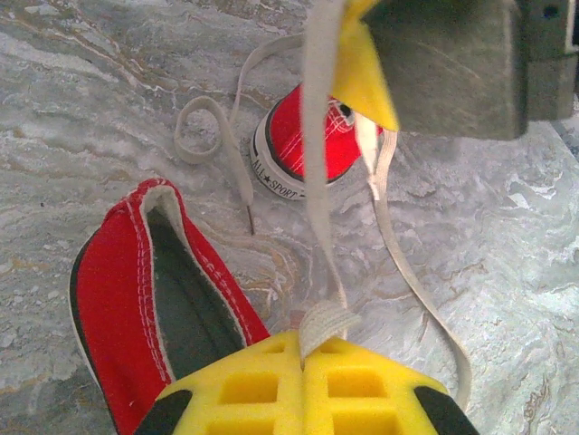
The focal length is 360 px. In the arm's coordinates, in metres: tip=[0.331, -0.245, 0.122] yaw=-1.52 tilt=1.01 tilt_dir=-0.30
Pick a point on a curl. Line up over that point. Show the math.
Curl: at (204, 132)
Going straight down, the gripper lands at: (298, 351)
Offset right in the image ≈ -0.015 m
Offset up in the image ≈ 0.144 m
Image right, in the arm's axes = (cos(yaw), sin(yaw)) = (cos(-1.52), sin(-1.52)) = (0.051, -0.999)
Image up, in the arm's axes = (-sin(yaw), cos(yaw)) = (0.999, 0.051)
Move = offset right * image right + offset up * image up = -0.015 * (0.051, -0.999) + 0.144 * (0.999, 0.051) = (0.143, 0.022) m
New position = tip + move = (0.331, -0.245) + (0.143, 0.022) = (0.474, -0.223) m
Length of the move = sqrt(0.143^2 + 0.022^2) = 0.145 m
Lined up already (within 0.02 m)? 0.145 >= 0.02, so no
